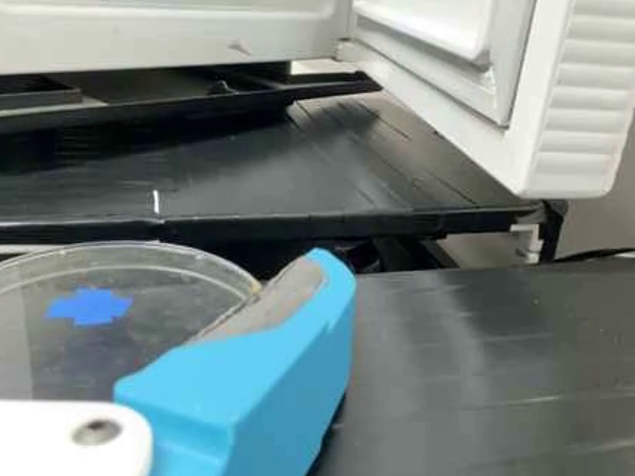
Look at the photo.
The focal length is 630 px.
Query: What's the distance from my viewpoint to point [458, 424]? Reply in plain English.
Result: Point [458, 424] lies at roughly 15.4 centimeters from the camera.
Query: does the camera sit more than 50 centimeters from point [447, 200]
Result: No
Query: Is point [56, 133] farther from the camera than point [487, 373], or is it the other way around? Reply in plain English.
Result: Of point [56, 133] and point [487, 373], the camera is farther from point [56, 133].
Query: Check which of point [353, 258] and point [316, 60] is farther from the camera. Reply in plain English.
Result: Given point [353, 258] and point [316, 60], the farther one from the lens is point [316, 60].
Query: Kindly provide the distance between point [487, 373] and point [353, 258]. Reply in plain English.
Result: The distance from point [487, 373] to point [353, 258] is 13.2 centimeters.
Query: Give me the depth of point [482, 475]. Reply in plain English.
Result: The camera's distance to point [482, 475] comes out to 14.0 centimeters.
